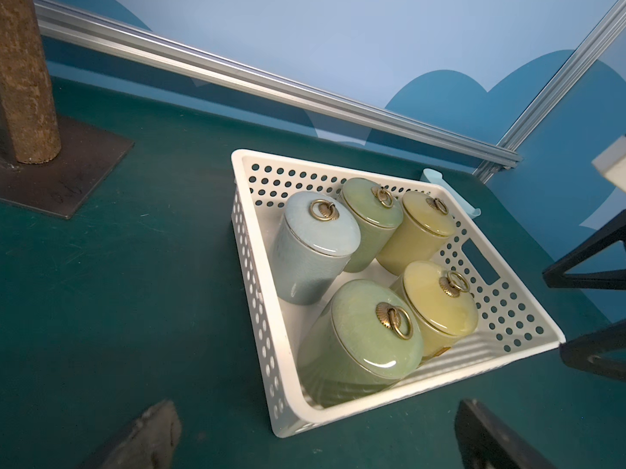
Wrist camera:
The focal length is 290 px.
hey, in this photo is the white perforated basket at [523, 333] on the left or right side of the green canister at [376, 211]?
Answer: right
Horizontally in the photo, is the path from the pale blue canister at [316, 243] to the white perforated basket at [523, 333] to the right or to the left?
Answer: right
Which direction on screen, down or up, brings the white perforated basket at [523, 333] to the green canister at [376, 211]?
Answer: up
Please state whether the white perforated basket at [523, 333] is down or up from the pale blue canister at [316, 243] in the image frame.
Answer: down
